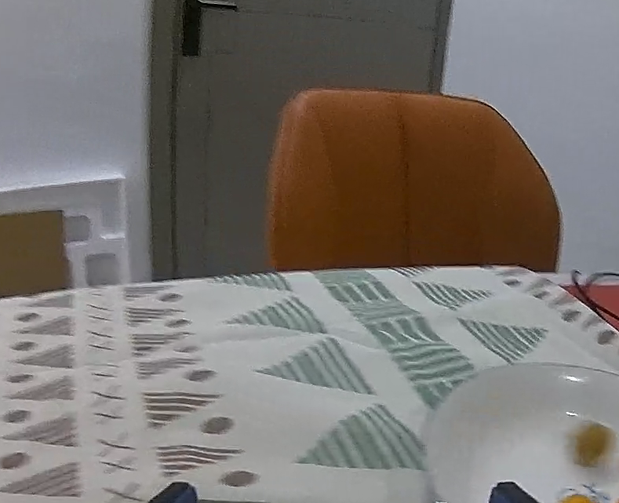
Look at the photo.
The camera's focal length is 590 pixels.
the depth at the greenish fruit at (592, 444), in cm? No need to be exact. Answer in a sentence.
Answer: Measured from the camera, the greenish fruit at (592, 444) is 31 centimetres away.
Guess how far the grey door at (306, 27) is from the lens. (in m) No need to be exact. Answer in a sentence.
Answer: From the lens, the grey door at (306, 27) is about 1.67 metres away.
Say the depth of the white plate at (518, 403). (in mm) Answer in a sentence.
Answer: In camera coordinates, the white plate at (518, 403) has a depth of 340 millimetres.
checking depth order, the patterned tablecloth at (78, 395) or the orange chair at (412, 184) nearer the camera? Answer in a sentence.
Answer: Between the patterned tablecloth at (78, 395) and the orange chair at (412, 184), the lens is nearest to the patterned tablecloth.
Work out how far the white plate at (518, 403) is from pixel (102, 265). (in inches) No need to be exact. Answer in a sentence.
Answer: From the white plate at (518, 403) to pixel (102, 265) it is 61 inches.
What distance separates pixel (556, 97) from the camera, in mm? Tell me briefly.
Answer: In camera coordinates, pixel (556, 97) has a depth of 1300 millimetres.
